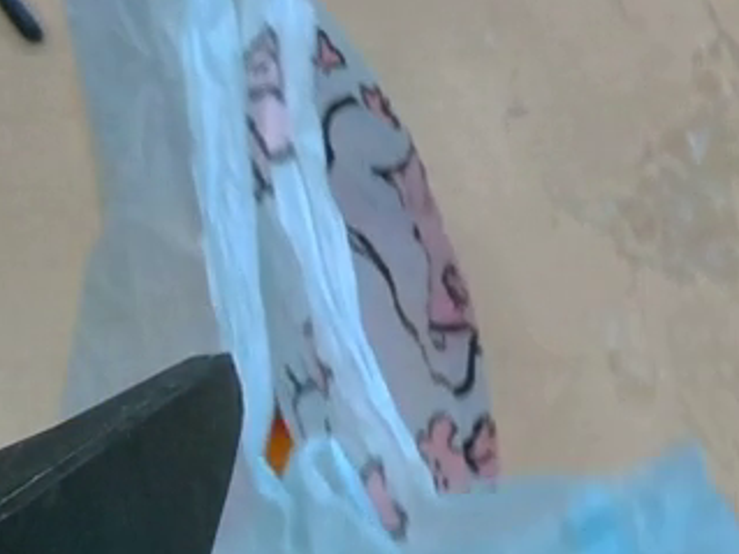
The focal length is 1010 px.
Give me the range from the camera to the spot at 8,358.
516 millimeters
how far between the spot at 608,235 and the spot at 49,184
295 millimeters
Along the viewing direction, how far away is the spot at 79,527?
105 millimeters
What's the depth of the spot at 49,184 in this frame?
550 millimeters
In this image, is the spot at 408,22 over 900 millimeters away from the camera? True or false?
False
